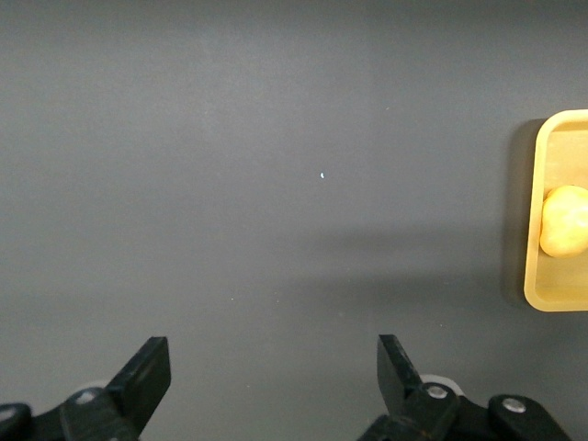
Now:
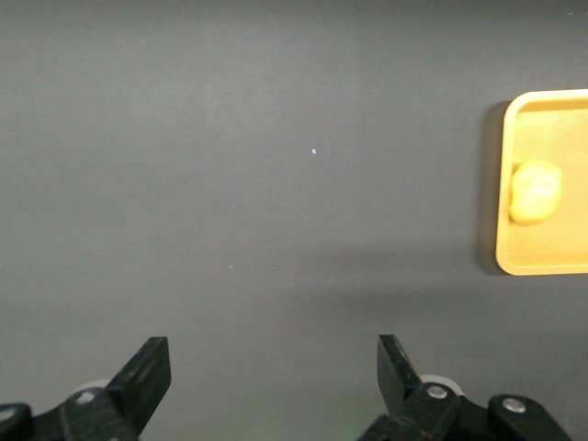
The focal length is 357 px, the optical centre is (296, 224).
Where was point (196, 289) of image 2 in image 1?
[194, 322]
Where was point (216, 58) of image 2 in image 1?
[214, 74]
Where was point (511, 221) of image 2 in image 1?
[541, 253]
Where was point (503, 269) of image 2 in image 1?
[530, 304]
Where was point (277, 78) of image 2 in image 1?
[282, 95]
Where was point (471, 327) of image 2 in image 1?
[494, 364]
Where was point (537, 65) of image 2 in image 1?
[573, 79]
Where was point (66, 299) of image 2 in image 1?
[57, 332]
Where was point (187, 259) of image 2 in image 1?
[185, 291]
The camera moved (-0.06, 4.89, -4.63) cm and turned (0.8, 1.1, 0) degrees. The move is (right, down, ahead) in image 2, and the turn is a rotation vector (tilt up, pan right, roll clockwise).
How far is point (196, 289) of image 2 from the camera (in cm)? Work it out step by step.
In image 1: (194, 322)
Lens distortion: small
Corrected for the turn = (194, 322) rotated by (-0.8, -1.1, 0) degrees = (186, 328)
Shift in y = 328 - 289 = 39 px
Pixels from centre = 328 - 224 = 104 px
Depth = (focal length * move down - pixels from centre * move ahead) / shift = (357 * 4.89 - 104 * (-4.63)) / 39 = (1745.73 - (-481.52)) / 39 = 2227.25 / 39 = 57.1 cm
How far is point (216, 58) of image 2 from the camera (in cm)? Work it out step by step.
In image 1: (214, 74)
Lens distortion: small
Corrected for the turn = (214, 74) rotated by (-0.8, -1.1, 0) degrees = (207, 79)
Shift in y = 79 - 58 = 21 px
Pixels from centre = 79 - 224 = -145 px
Depth = (focal length * move down - pixels from centre * move ahead) / shift = (357 * 4.89 - (-145) * (-4.63)) / 21 = (1745.73 - 671.35) / 21 = 1074.38 / 21 = 51.2 cm
